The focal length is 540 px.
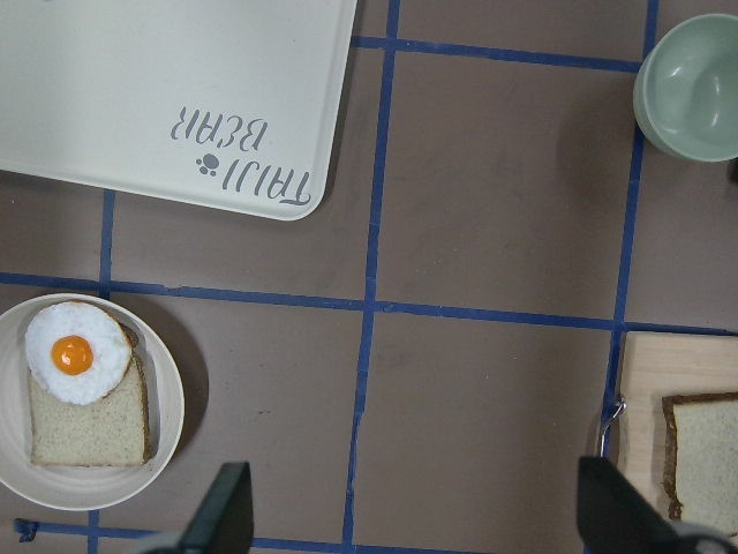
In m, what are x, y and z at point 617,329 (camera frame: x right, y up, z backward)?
(0.233, -0.050, -0.507)

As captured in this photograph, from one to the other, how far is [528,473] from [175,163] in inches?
17.36

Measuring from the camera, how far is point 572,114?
49.0cm

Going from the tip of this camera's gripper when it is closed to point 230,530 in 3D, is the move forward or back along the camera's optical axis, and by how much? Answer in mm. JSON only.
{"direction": "back", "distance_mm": 36}

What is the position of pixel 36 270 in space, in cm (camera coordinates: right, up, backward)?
(-30.9, 0.6, -49.4)

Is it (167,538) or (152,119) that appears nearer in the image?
(152,119)

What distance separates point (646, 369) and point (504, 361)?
0.129m

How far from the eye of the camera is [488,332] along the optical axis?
50.5cm

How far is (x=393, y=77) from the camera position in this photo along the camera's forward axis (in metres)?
0.484

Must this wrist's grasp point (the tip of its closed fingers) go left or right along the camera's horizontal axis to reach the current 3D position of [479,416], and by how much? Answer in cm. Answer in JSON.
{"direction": "right", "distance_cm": 9.1}

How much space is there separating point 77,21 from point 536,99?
41.6 centimetres

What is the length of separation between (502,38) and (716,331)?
342 millimetres

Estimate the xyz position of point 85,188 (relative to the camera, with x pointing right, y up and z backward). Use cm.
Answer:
(-26.0, 8.0, -48.7)

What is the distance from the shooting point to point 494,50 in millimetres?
484

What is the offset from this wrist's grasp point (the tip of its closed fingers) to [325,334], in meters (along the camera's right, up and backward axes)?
(-0.055, 0.004, -0.343)

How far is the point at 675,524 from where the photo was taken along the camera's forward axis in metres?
0.502

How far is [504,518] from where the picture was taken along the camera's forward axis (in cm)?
52.1

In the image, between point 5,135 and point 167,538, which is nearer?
point 5,135

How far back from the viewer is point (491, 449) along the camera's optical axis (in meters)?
0.515

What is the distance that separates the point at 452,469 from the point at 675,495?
0.205 m

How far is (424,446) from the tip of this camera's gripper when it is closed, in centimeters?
37.0

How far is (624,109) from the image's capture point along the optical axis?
490mm

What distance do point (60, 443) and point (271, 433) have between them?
190mm

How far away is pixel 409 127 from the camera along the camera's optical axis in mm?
488
